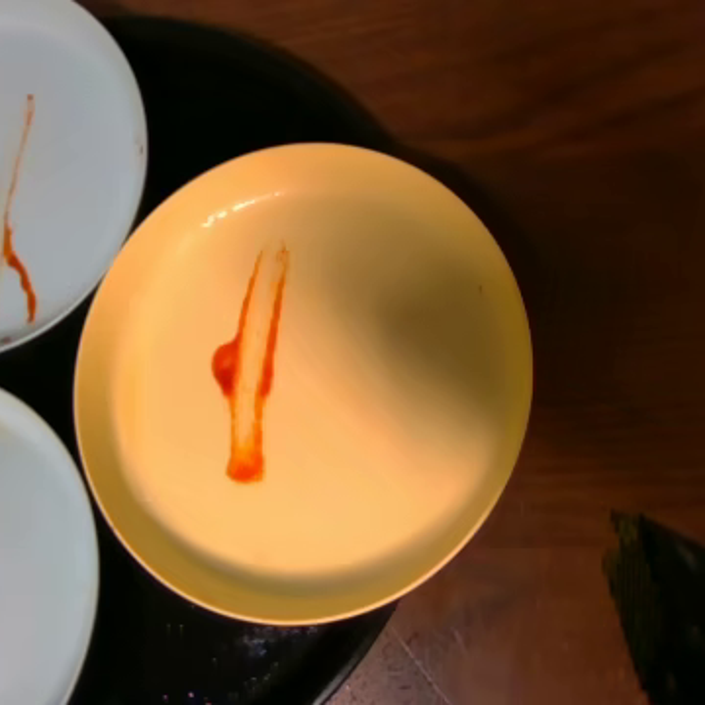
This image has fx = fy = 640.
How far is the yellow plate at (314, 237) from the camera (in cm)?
24.6
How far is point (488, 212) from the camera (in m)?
0.27
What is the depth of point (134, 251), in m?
0.27
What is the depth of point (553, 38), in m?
0.29
